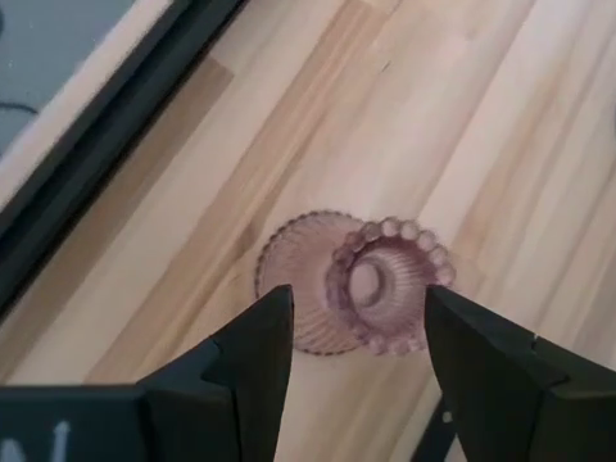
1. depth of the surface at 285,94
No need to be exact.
about 21 cm
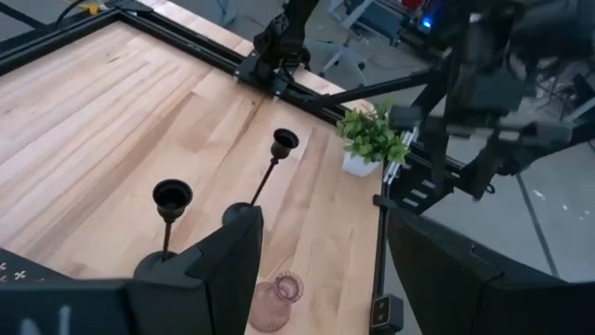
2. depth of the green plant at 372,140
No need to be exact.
about 59 cm
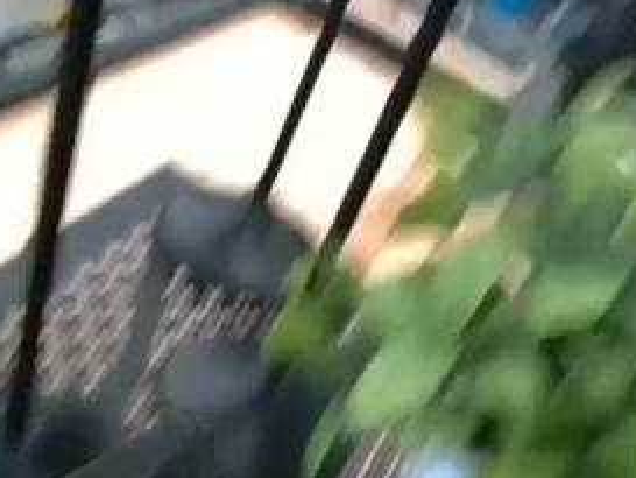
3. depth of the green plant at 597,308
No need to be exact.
about 13 cm
